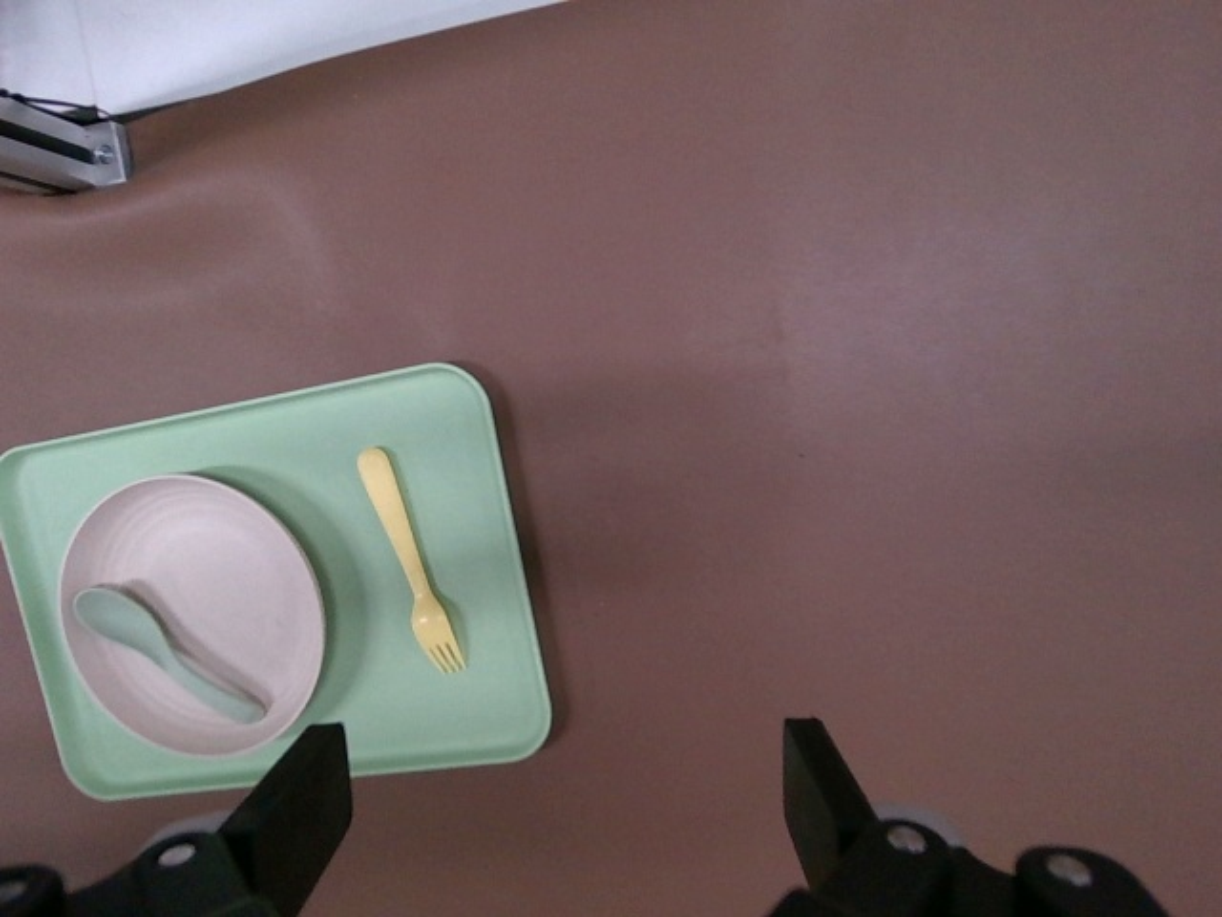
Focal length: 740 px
Input: In standard image pixel coordinates, would the check x(the fork near (430, 621)) > x(the spoon near (121, 619)) pass?
Output: yes
Input: If this shot were printed on clear film and looked at from the back, would the fork near (430, 621) appear on the right or left of the spoon near (121, 619)?
Output: left
Input: If the plate near (184, 543) must leave the photo by the nearest side, which way does it travel, right or left?
Output: left
